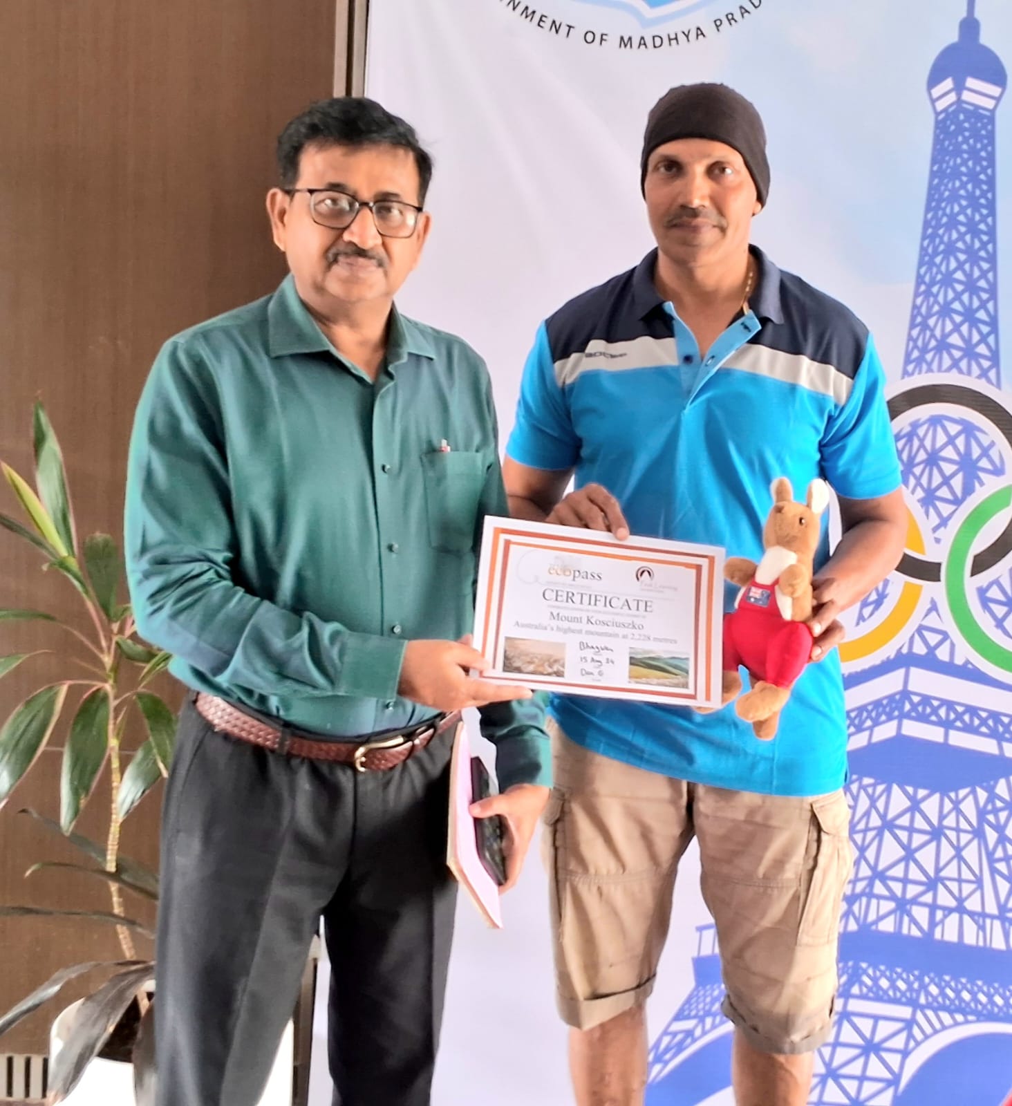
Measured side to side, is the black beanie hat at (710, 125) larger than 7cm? Yes
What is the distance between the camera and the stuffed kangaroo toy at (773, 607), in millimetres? About 1562mm
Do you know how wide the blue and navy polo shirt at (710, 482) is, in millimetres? About 463mm
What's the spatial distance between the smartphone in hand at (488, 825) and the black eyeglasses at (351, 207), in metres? About 0.689m
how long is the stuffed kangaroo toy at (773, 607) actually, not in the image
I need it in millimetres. About 284mm
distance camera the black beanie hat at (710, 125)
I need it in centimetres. About 166.1cm
